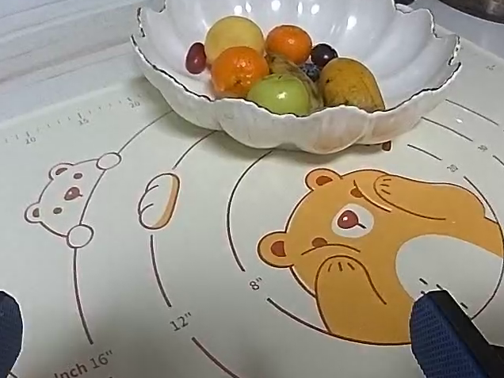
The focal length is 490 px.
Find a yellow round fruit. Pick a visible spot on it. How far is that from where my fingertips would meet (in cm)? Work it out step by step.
Where the fingertips would meet: pixel (214, 284), depth ≈ 13.1 cm
Yellow round fruit: pixel (231, 32), depth ≈ 42.1 cm
Ahead = object depth - fingertip depth = 42.1 - 13.1 = 29.0 cm
Right of the fingertips ≈ 1.5 cm
Down from the fingertips ≈ -14.5 cm
Straight-line distance = sqrt(ahead^2 + right^2 + down^2) = sqrt(29.0^2 + 1.5^2 + (-14.5)^2) = 32.5 cm
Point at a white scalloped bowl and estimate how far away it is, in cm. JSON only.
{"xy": [412, 60], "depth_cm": 43.5}
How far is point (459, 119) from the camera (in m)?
0.415
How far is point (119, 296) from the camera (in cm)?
27.2
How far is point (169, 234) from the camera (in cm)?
31.1
